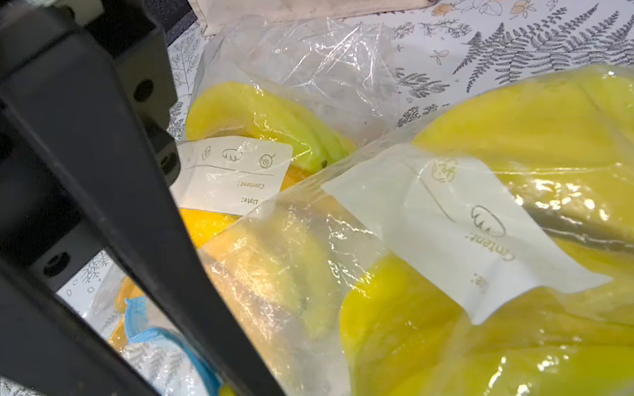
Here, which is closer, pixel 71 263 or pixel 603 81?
pixel 71 263

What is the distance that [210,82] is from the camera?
376 mm

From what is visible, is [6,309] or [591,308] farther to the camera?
[591,308]

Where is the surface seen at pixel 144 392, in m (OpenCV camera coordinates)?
(-0.034, 0.036, 0.089)

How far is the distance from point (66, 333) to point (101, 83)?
0.138 ft

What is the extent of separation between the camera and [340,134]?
1.134ft

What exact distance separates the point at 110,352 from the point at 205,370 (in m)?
0.020

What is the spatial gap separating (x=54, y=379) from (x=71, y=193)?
32mm

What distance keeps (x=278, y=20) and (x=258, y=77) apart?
0.258 meters

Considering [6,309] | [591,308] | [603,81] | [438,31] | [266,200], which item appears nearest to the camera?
[6,309]

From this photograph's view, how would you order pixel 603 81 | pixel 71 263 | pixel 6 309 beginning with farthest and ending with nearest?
pixel 603 81, pixel 71 263, pixel 6 309

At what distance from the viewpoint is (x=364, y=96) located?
36.4 cm

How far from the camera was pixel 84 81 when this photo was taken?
0.271 feet

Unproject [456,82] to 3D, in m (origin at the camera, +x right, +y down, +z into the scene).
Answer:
(0.111, -0.086, 0.403)

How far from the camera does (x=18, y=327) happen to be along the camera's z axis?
77 mm

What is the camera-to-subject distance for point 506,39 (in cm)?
41.0

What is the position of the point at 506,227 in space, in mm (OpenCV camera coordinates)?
(69, 11, 182)

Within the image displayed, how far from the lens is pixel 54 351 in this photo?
80mm

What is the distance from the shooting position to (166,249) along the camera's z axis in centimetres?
8.4

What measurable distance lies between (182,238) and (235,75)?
0.296 meters

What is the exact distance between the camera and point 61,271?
0.360 feet
